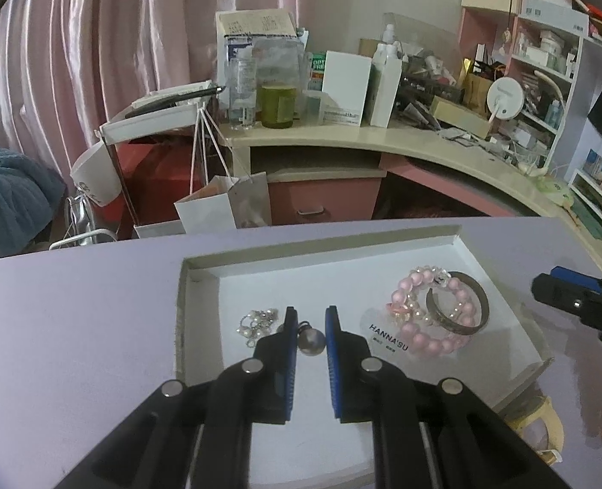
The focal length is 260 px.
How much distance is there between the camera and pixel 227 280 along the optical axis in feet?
0.733

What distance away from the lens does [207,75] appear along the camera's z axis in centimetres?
66.2

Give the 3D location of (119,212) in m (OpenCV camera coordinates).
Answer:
(-0.416, -0.075, 0.496)

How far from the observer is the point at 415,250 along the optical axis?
26.2 centimetres

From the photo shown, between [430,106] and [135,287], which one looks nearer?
[135,287]

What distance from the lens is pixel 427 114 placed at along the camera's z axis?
0.683m

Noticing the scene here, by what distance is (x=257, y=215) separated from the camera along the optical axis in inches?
23.03

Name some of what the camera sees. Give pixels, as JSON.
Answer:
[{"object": "small ring", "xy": [311, 342]}]

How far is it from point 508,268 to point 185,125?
0.555 metres

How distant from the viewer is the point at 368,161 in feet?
2.117

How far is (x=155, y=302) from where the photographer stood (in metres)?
0.202

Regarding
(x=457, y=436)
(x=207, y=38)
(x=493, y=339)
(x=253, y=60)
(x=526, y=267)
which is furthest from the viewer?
(x=207, y=38)

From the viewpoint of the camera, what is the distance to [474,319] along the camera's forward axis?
187mm

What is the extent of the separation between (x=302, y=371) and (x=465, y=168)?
0.594 m

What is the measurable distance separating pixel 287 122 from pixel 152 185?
31.9 centimetres

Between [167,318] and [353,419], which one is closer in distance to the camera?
[353,419]

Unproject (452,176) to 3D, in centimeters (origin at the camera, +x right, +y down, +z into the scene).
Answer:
(38.2, -17.6, 57.3)

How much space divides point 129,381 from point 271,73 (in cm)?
58.8
